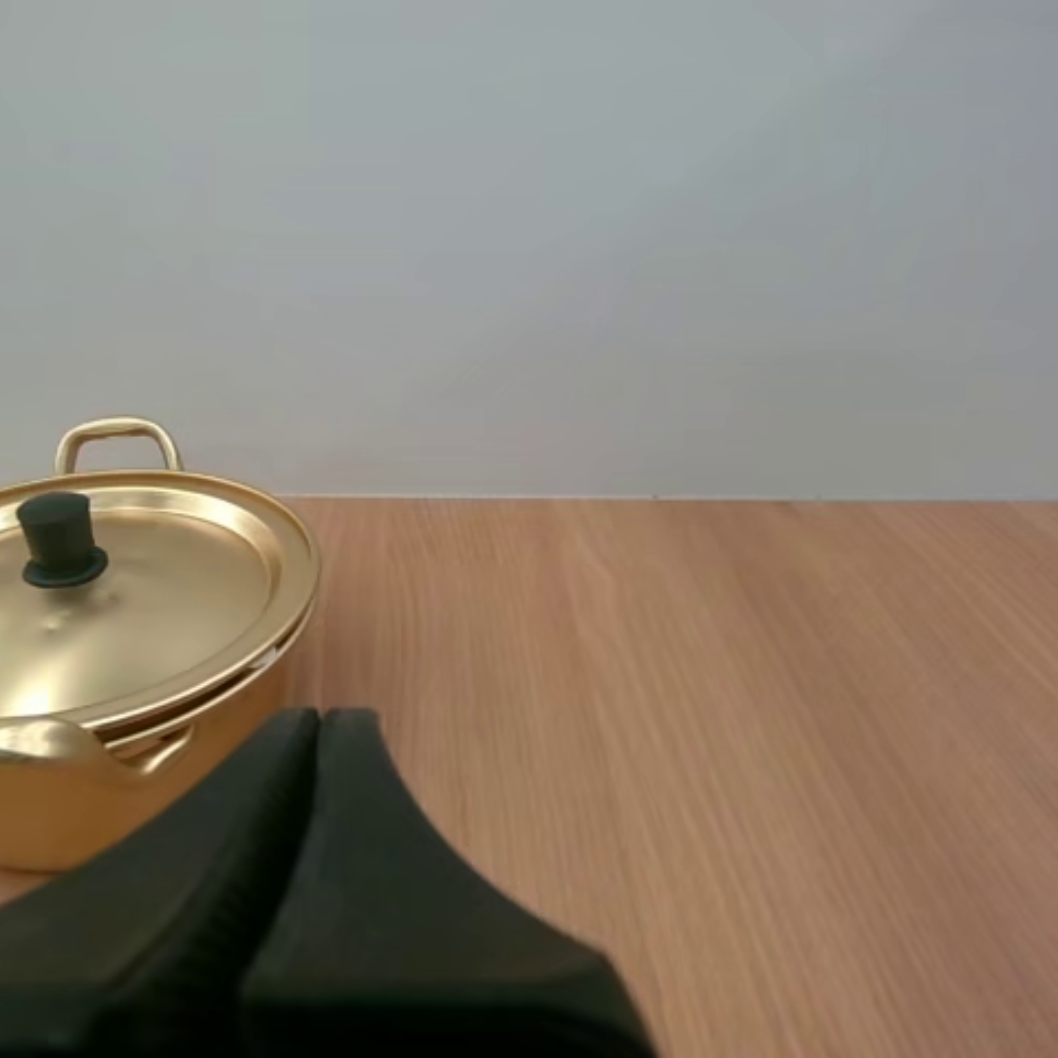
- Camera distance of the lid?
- approximately 28 cm
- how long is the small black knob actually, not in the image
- approximately 3 cm
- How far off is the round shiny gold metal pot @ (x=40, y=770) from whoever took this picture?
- approximately 22 cm
